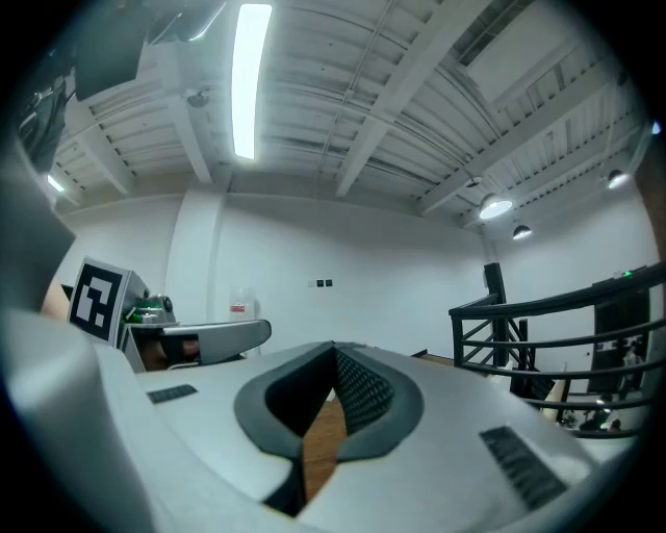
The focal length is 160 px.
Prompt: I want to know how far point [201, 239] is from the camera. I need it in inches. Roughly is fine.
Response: Somewhere near 57 in.

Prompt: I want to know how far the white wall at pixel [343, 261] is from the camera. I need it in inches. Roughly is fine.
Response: Somewhere near 85 in.

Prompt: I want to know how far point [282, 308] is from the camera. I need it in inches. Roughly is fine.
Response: Somewhere near 69 in.

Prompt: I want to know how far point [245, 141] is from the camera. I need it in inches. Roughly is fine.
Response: Somewhere near 39 in.

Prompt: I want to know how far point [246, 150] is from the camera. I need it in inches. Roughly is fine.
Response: Somewhere near 43 in.

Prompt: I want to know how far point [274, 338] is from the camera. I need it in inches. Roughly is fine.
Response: Somewhere near 65 in.

